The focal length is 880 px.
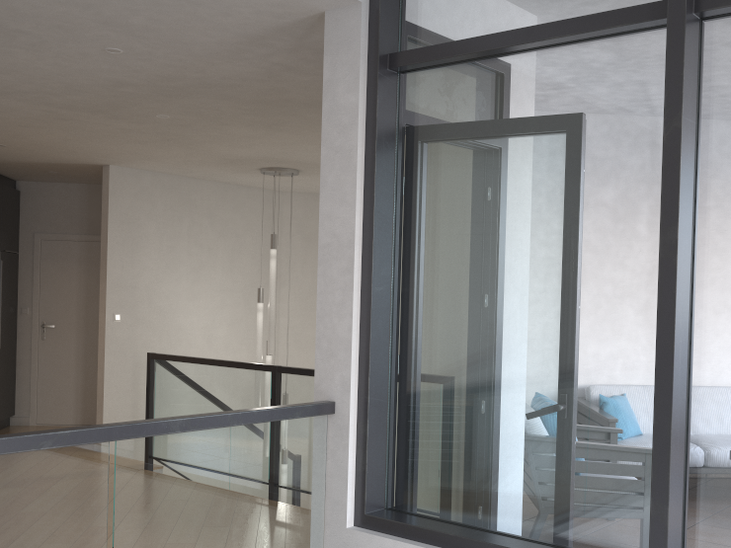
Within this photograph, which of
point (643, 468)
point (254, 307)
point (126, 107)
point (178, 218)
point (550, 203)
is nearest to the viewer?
point (643, 468)

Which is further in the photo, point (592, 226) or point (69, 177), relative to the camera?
point (69, 177)

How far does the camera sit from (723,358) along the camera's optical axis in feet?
8.92

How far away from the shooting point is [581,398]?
3024 mm

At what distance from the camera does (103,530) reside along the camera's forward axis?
275 cm

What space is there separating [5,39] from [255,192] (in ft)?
17.9

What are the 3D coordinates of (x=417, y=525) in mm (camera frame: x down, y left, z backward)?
(963, -198, -3308)

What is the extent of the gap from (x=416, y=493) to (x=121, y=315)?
5.55 metres

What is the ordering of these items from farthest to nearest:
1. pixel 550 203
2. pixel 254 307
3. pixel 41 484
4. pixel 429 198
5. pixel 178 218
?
pixel 254 307 → pixel 178 218 → pixel 429 198 → pixel 550 203 → pixel 41 484

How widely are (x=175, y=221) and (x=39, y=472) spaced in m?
6.46

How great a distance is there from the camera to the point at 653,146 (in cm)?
290

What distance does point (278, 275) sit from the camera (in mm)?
9967

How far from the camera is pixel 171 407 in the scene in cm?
731

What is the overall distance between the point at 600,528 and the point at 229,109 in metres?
3.70

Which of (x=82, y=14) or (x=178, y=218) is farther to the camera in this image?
(x=178, y=218)

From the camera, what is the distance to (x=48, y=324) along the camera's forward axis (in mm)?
9772

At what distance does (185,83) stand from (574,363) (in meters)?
2.96

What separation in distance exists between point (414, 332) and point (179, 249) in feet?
19.1

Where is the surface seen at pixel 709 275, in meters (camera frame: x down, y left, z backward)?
(0.01, -1.09, -2.76)

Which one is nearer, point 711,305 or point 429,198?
point 711,305

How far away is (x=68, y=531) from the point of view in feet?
8.71

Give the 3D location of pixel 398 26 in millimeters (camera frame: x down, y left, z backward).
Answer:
(-1009, -136, -3615)

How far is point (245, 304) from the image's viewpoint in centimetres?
959
